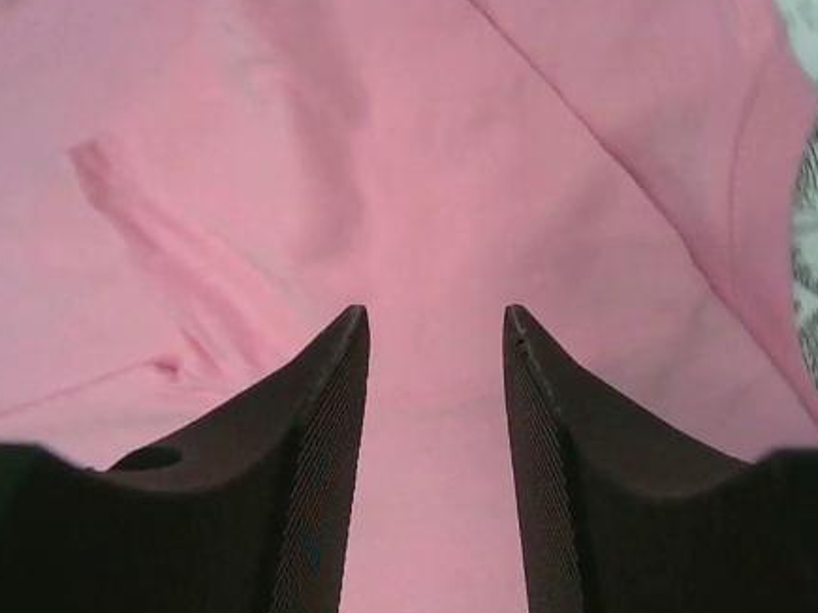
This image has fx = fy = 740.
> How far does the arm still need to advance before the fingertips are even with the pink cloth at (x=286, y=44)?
13.4 cm
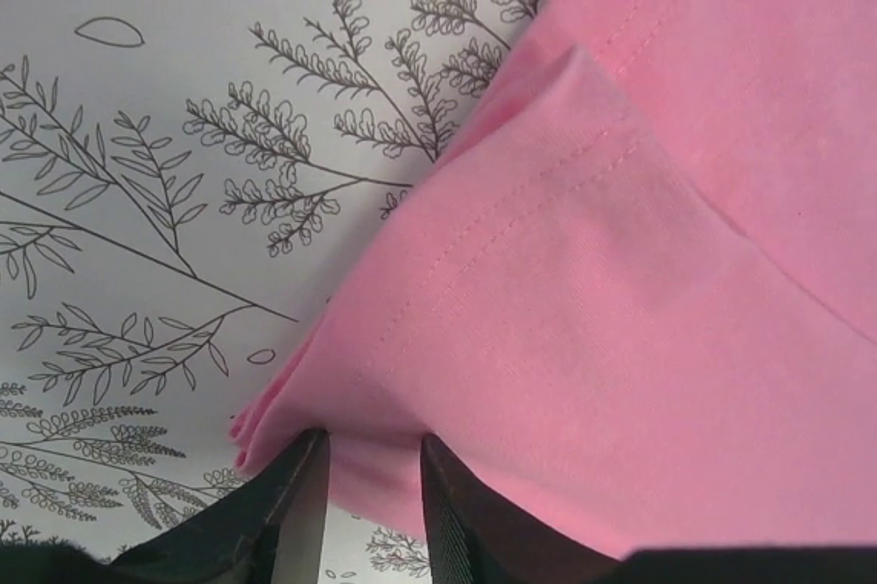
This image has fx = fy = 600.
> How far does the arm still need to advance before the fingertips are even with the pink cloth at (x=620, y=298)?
2.5 cm
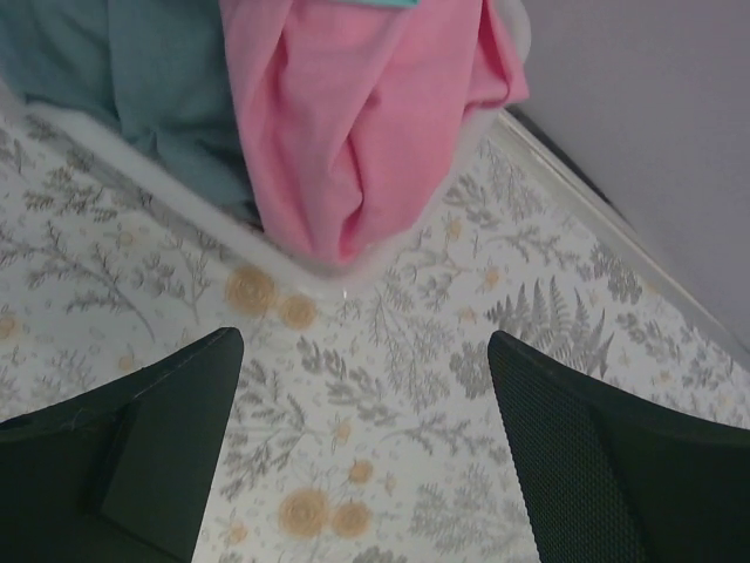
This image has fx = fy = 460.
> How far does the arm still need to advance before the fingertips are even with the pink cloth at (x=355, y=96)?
13.0 cm
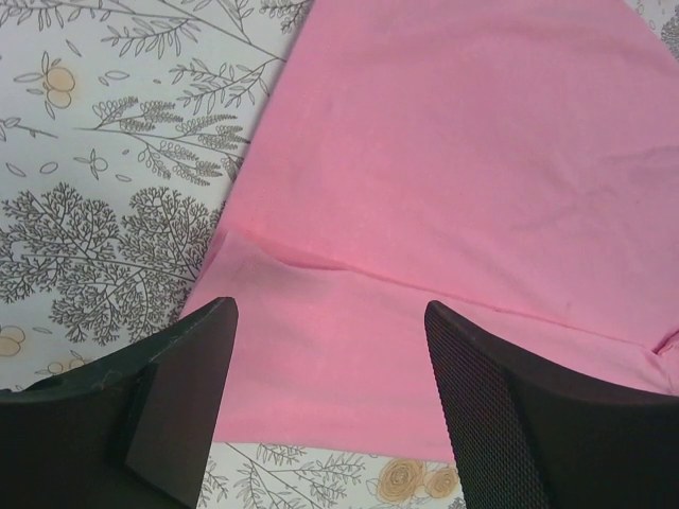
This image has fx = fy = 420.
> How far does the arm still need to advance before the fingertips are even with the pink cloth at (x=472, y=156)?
13.2 cm
